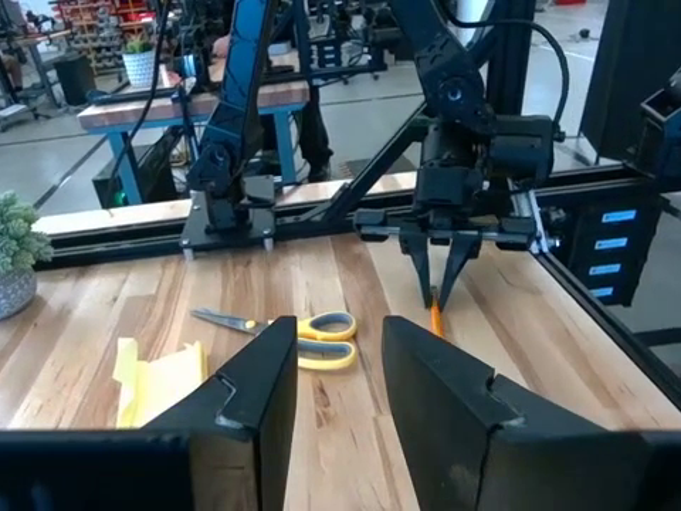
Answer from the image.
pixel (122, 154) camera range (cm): 154.9
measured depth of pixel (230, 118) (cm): 55.4
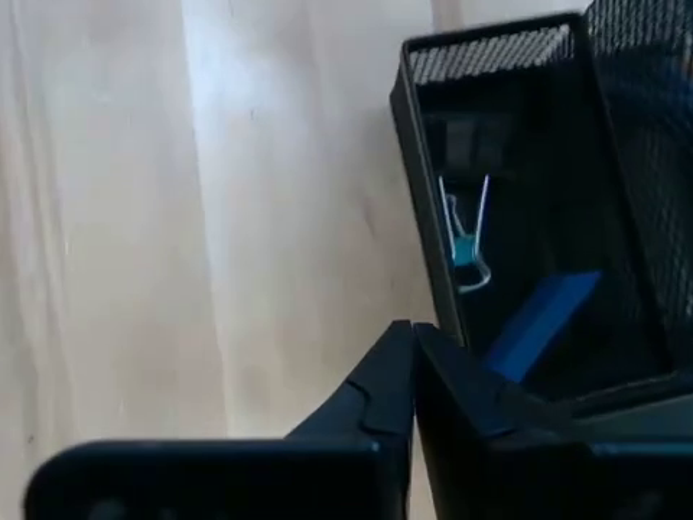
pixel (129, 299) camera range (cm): 15.5
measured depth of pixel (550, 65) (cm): 15.9
